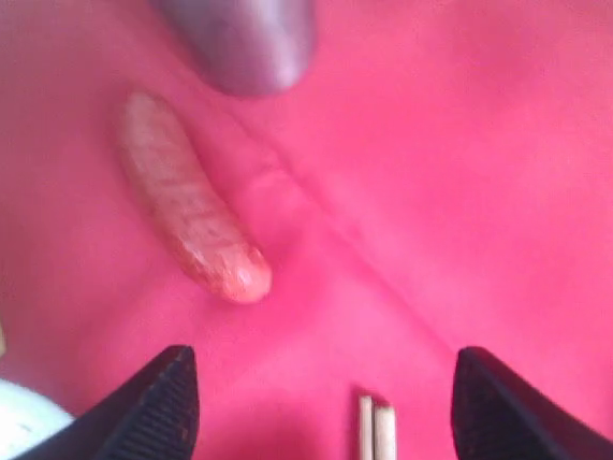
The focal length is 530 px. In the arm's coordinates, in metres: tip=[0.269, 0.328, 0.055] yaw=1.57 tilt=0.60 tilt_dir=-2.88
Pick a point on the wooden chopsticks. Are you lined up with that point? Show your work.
Wooden chopsticks: pixel (375, 457)
Where the gripper would land if lowered straight down: (357, 375)
Gap right in the image ≈ 0.007 m
Gap up in the image ≈ -0.026 m
Image right, in the arm's axes = (cos(yaw), sin(yaw)) = (cos(1.57), sin(1.57)) = (0.001, 1.000)
Image up, in the arm's axes = (-sin(yaw), cos(yaw)) = (-1.000, 0.001)
Move = gap right * image right + gap up * image up = 0.007 * (0.001, 1.000) + (-0.026) * (-1.000, 0.001) = (0.026, 0.007) m
New position = tip + move = (0.269, 0.328) + (0.026, 0.007) = (0.295, 0.335) m
Length of the move = sqrt(0.026^2 + 0.007^2) = 0.027 m
Lined up (within 0.02 m)? 0.027 >= 0.02, so no
